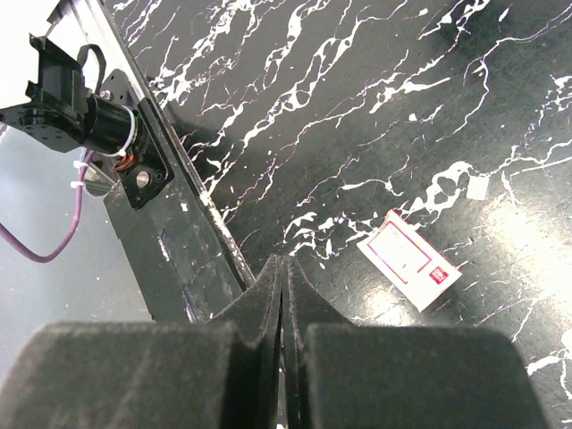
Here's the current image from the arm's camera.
Please verify whether the lens is less than 80 centimetres from the spot at pixel (245, 225).
=> yes
Work out whether the spot at pixel (540, 265) or the spot at pixel (379, 108) is the more distant one.
=> the spot at pixel (379, 108)
Q: distance between the spot at pixel (10, 141) and the spot at pixel (245, 225), in centimeters?
=> 52.9 centimetres
Find the depth of the spot at pixel (408, 243). Measure in centimeters.
=> 25.9 centimetres
Judge whether the spot at pixel (187, 209) lies more than 80 centimetres away from the camera.
=> no
What depth does the camera see the spot at pixel (10, 141) at, in centimeters?
=> 60.2 centimetres
I want to know how far the spot at pixel (510, 207) is from the camera. Measure in centimeters.
=> 24.1 centimetres
